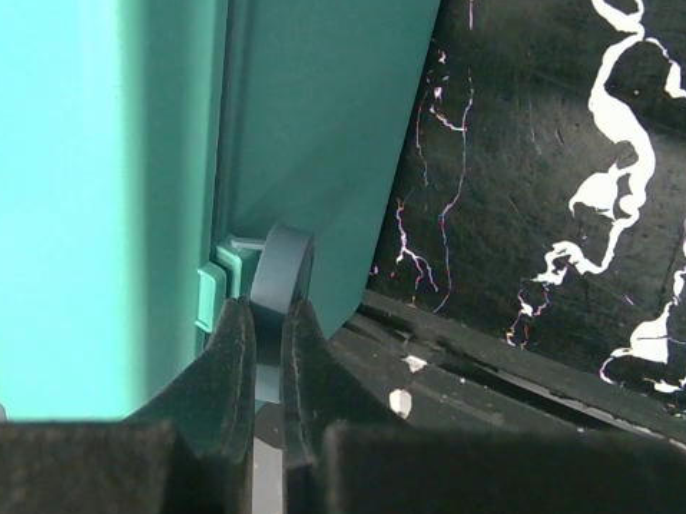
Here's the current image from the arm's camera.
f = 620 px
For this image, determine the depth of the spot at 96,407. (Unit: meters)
0.176 meters
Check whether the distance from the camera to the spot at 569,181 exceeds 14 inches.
no
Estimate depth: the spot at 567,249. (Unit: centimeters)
24.7 centimeters
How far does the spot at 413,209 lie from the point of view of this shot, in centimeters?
27.6 centimeters
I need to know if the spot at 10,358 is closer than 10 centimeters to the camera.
no
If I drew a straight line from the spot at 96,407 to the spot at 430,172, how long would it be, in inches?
6.3 inches
